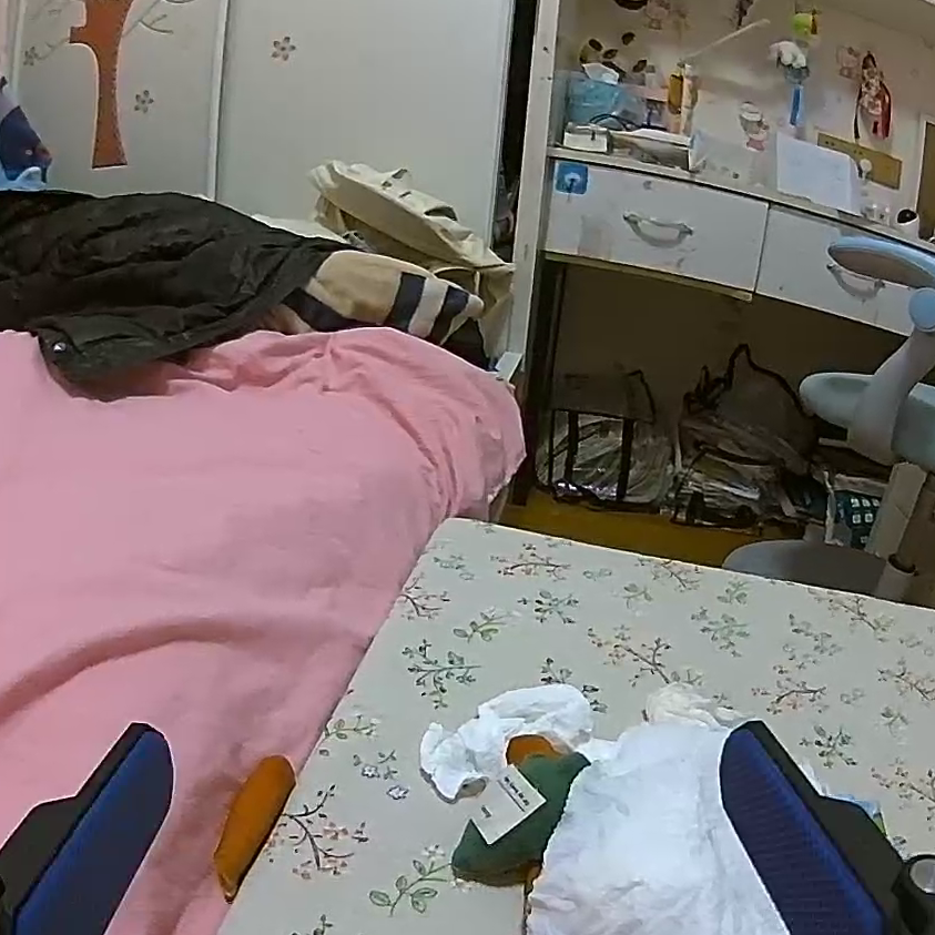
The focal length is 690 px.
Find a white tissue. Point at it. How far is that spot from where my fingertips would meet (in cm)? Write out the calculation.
Where the fingertips would meet: pixel (440, 721), depth ≈ 13.1 cm
White tissue: pixel (555, 711), depth ≈ 35.3 cm
Forward = object depth - fingertip depth = 35.3 - 13.1 = 22.2 cm
Right of the fingertips ≈ 6.0 cm
Down from the fingertips ≈ 5.4 cm
Total distance = sqrt(forward^2 + right^2 + down^2) = sqrt(22.2^2 + 6.0^2 + 5.4^2) = 23.6 cm
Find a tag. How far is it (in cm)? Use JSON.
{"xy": [505, 801], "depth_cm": 28.8}
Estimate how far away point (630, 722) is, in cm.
38.1
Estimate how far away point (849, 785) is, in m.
0.335
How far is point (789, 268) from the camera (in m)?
1.126
